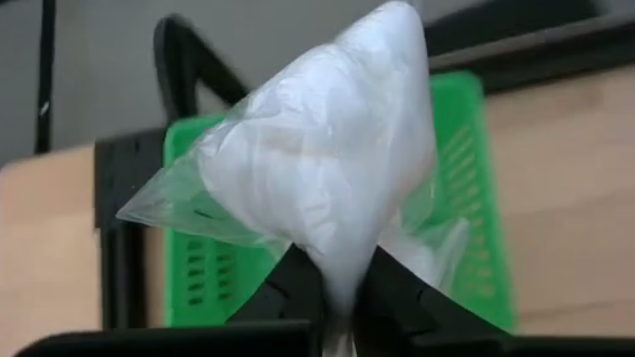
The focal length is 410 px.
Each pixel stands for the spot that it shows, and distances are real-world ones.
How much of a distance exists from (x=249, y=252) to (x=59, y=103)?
1341mm

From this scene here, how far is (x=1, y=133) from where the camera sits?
1303mm

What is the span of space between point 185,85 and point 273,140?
16.4cm

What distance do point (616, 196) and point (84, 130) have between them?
1.356 metres

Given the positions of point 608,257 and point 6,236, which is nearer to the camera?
point 608,257

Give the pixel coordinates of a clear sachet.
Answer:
[325, 173]

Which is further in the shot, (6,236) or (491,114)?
(6,236)

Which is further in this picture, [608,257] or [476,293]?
[608,257]

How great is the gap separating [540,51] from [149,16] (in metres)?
1.277

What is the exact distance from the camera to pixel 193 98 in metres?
0.239

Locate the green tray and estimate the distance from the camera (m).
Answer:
(464, 203), 0.195 m

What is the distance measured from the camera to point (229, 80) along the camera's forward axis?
0.950ft

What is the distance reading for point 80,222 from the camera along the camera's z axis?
0.279 metres

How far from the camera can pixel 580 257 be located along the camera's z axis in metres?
0.206

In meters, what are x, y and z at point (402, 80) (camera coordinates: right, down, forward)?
(0.021, -0.024, 0.101)

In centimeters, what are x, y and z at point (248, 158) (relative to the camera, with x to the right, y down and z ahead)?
(-1.7, -0.5, 9.7)

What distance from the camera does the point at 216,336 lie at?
0.116 ft

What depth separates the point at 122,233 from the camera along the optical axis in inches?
9.58

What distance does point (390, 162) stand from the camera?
0.307 feet
